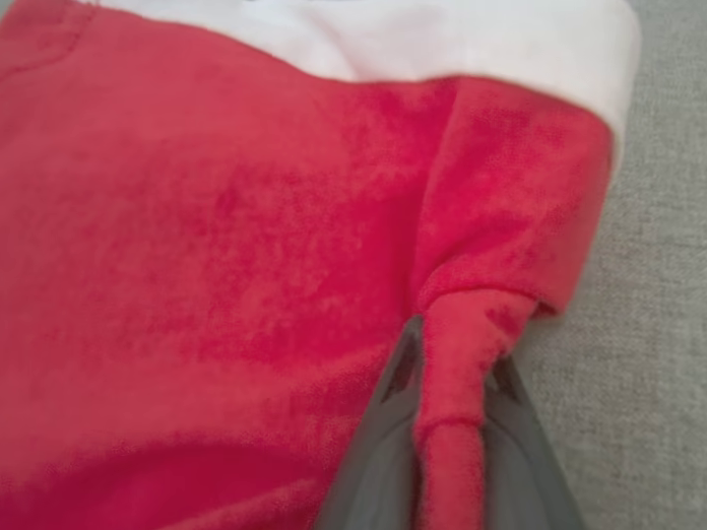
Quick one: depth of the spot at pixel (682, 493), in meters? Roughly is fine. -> 0.07 meters.
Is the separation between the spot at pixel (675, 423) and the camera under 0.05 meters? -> Nope.
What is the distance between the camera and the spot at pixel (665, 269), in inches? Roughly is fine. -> 4 inches.
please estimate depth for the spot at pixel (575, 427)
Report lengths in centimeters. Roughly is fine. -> 8 centimeters.
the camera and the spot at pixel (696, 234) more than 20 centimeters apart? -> Nope.
